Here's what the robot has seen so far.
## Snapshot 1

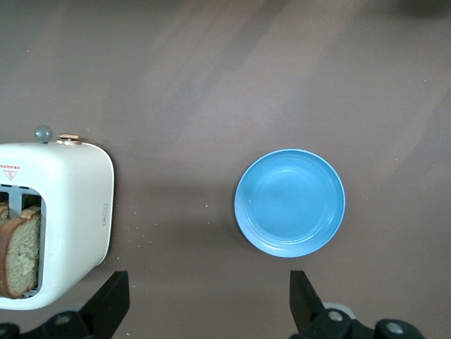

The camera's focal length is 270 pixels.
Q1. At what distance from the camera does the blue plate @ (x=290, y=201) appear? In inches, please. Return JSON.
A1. {"answer_in": 20.0}

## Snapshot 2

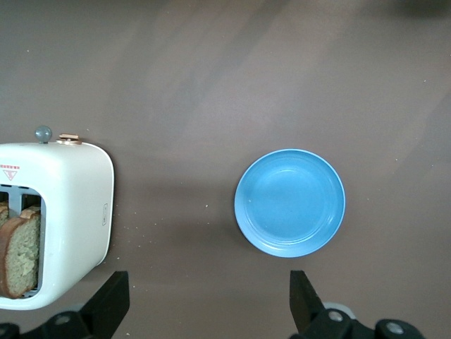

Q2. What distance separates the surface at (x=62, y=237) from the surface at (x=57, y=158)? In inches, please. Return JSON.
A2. {"answer_in": 4.1}

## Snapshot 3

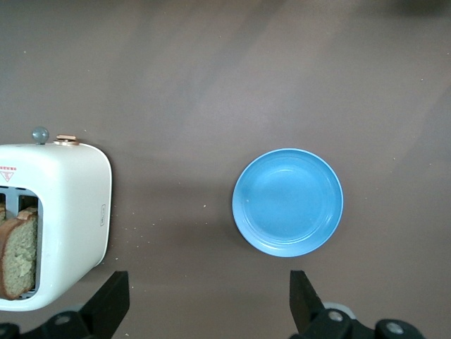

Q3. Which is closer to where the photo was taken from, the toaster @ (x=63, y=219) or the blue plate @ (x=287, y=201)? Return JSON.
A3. {"answer": "toaster"}

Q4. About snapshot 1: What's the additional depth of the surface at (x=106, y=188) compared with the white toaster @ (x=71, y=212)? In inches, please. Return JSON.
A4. {"answer_in": 4.0}

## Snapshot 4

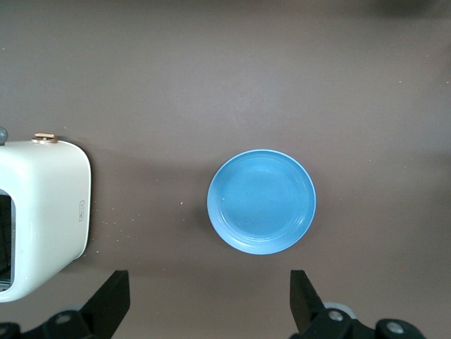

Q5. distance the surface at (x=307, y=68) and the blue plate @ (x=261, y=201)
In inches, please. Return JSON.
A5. {"answer_in": 10.1}

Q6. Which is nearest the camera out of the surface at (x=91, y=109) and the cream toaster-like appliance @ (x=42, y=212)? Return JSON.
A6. {"answer": "cream toaster-like appliance @ (x=42, y=212)"}

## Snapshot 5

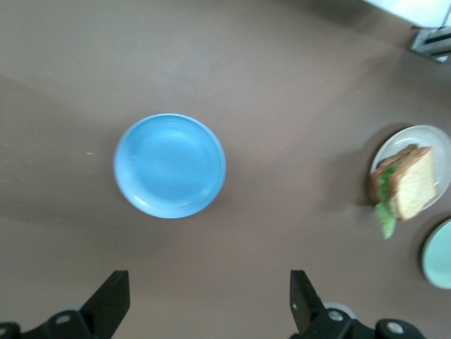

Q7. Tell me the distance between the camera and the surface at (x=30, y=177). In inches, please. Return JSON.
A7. {"answer_in": 19.5}

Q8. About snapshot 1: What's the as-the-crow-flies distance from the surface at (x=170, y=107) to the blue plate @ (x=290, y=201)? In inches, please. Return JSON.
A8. {"answer_in": 11.0}

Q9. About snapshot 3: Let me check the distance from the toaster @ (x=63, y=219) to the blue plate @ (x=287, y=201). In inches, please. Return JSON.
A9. {"answer_in": 14.2}

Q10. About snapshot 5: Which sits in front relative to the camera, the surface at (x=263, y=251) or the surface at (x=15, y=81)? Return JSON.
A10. {"answer": "surface at (x=15, y=81)"}

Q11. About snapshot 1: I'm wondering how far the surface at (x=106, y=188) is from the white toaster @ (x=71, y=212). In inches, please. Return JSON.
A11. {"answer_in": 4.1}

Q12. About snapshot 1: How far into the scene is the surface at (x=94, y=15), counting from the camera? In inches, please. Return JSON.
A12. {"answer_in": 18.7}

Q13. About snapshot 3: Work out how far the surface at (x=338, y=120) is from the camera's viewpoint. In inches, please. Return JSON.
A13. {"answer_in": 19.6}

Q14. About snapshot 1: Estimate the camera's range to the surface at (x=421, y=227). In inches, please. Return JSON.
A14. {"answer_in": 20.5}

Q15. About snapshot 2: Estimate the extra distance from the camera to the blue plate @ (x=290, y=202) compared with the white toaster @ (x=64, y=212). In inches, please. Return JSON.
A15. {"answer_in": 6.1}

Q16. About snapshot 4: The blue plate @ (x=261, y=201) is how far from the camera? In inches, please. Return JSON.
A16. {"answer_in": 20.5}

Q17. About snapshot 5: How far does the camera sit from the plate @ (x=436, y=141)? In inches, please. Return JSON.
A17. {"answer_in": 23.3}

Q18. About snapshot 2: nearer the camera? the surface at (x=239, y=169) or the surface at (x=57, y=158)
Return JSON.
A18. {"answer": "surface at (x=57, y=158)"}

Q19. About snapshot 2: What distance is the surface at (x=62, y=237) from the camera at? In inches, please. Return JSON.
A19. {"answer_in": 14.1}

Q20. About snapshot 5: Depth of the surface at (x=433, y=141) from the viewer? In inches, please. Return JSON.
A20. {"answer_in": 23.3}

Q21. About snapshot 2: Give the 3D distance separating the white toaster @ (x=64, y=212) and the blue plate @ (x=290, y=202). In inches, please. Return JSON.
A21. {"answer_in": 14.3}

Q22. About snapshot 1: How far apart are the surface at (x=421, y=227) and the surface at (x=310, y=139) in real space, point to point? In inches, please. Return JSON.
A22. {"answer_in": 11.0}

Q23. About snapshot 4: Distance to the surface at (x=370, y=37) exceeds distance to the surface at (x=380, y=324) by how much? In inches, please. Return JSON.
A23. {"answer_in": 15.0}

